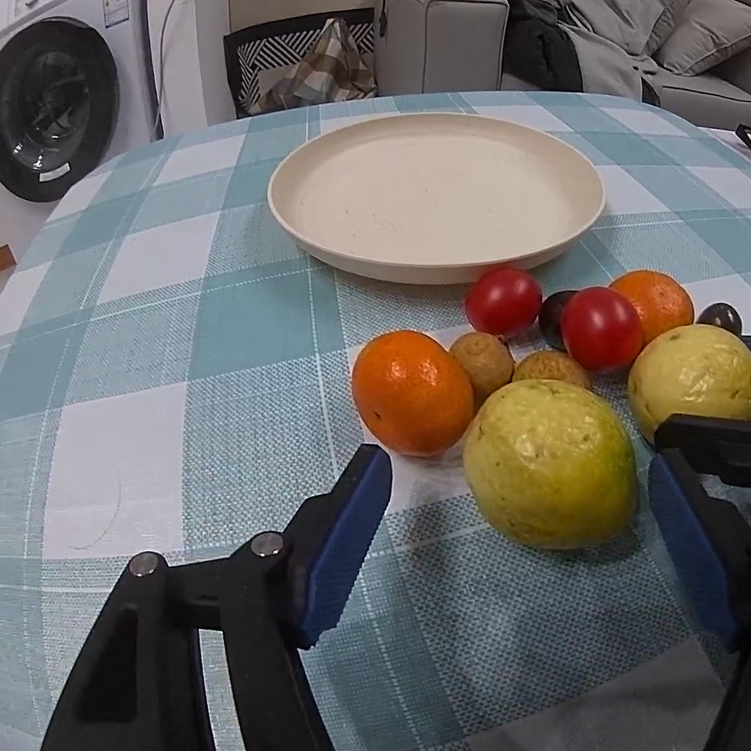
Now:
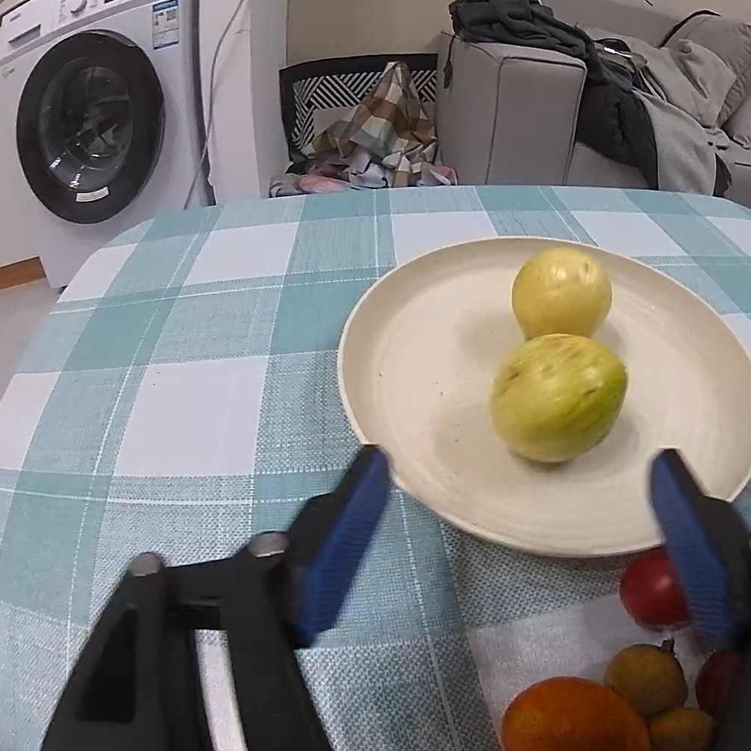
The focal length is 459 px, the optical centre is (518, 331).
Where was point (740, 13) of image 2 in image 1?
out of view
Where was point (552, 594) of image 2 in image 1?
[418, 326]
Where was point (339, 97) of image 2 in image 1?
[282, 57]
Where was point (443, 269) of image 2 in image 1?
[354, 140]
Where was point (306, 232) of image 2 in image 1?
[251, 140]
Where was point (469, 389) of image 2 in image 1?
[368, 210]
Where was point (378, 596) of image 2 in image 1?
[286, 335]
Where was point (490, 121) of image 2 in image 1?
[420, 60]
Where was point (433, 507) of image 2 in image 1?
[324, 250]
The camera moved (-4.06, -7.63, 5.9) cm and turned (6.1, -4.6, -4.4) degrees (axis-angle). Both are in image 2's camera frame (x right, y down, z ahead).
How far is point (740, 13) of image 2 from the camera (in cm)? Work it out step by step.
Match in image 1: out of view, so can't triangulate
Depth by eye ≈ 141.5 cm
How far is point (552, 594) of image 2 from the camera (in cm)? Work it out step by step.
Match in image 1: (418, 326)
Lens distortion: too large to triangulate
Depth by eye ≈ 14.3 cm
